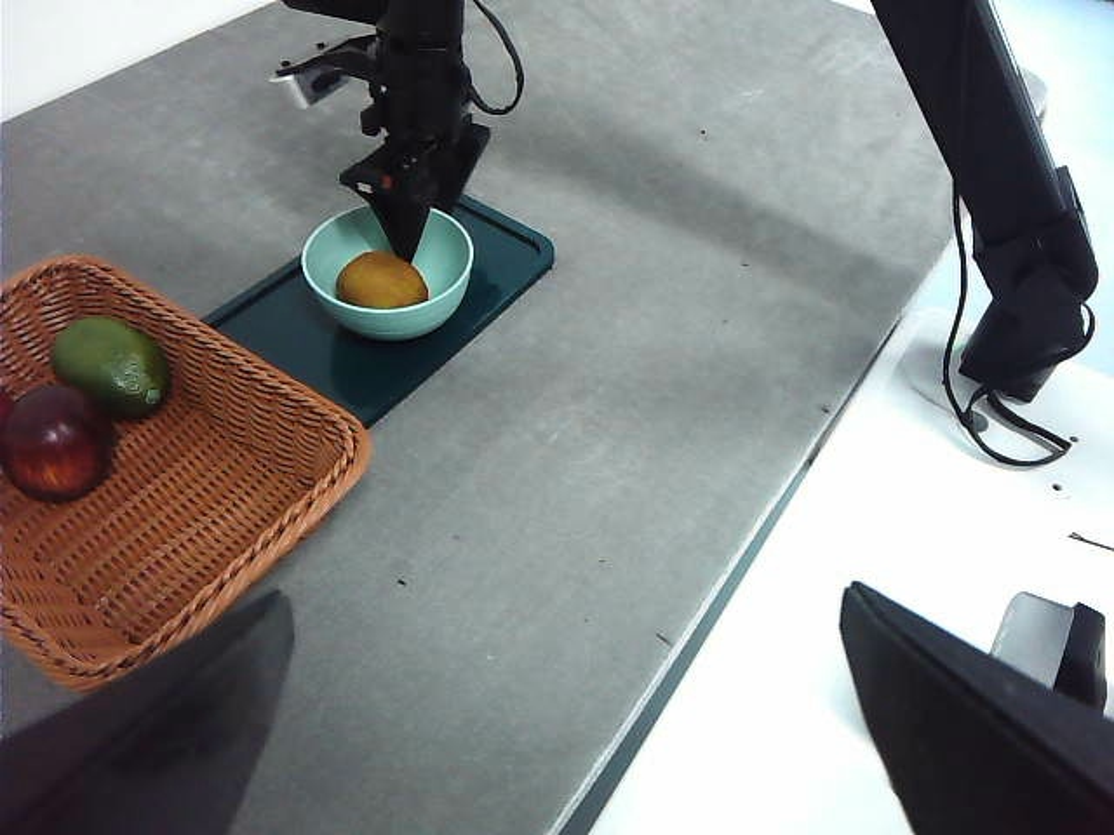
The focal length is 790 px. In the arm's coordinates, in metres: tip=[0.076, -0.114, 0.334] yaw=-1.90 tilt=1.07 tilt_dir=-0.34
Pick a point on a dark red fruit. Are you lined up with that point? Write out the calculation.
Dark red fruit: pixel (56, 444)
Going straight down, the gripper lands: below the image
Offset right in the image ≈ -0.290 m
Offset up in the image ≈ 0.230 m
Image right, in the arm's axes = (cos(yaw), sin(yaw)) = (cos(-1.90), sin(-1.90)) = (-0.323, -0.946)
Image up, in the arm's axes = (-sin(yaw), cos(yaw)) = (0.946, -0.323)
Move = offset right · image right + offset up · image up = -0.290 · (-0.323, -0.946) + 0.230 · (0.946, -0.323) = (0.311, 0.200) m
Target = tip + move = (0.076, -0.114) + (0.311, 0.200) = (0.387, 0.086) m
Distance to move = √(0.311² + 0.200²) = 0.370 m
Lined up (within 0.02 m)? 0.370 ≥ 0.02, so no
